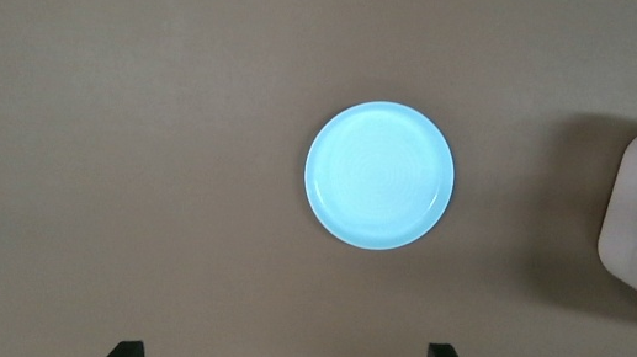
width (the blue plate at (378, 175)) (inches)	7
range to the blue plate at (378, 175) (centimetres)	61
